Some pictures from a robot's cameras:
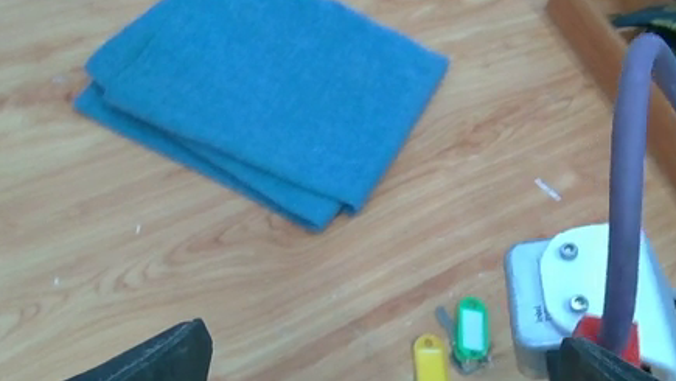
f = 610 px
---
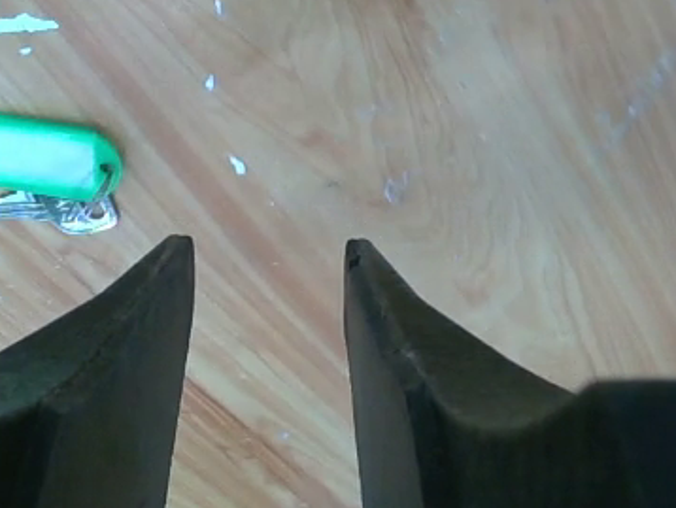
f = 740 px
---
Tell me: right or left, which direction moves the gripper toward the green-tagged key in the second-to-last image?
Right.
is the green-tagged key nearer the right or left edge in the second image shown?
Left.
